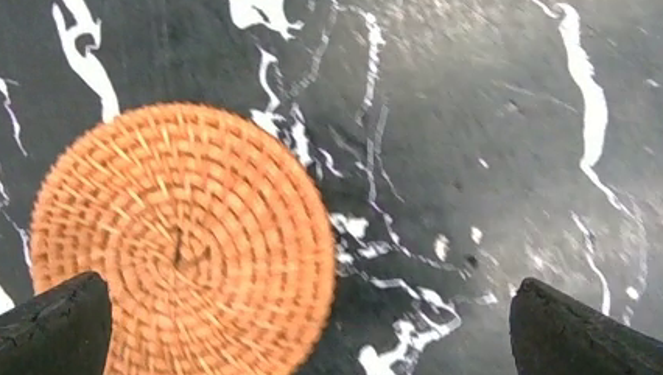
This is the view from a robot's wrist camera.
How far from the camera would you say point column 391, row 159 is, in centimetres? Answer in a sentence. In this image, the depth of point column 391, row 159 is roughly 21.0 cm.
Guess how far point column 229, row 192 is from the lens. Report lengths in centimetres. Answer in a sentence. Point column 229, row 192 appears at a camera distance of 20.7 cm.
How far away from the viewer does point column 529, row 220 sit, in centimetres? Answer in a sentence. Measured from the camera, point column 529, row 220 is 21.1 cm away.
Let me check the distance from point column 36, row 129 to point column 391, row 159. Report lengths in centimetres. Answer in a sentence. The direct distance between point column 36, row 129 and point column 391, row 159 works out to 11.2 cm.
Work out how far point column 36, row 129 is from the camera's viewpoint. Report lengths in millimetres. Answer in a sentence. Looking through the camera, point column 36, row 129 is about 211 mm away.
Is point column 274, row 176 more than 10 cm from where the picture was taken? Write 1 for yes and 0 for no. 1
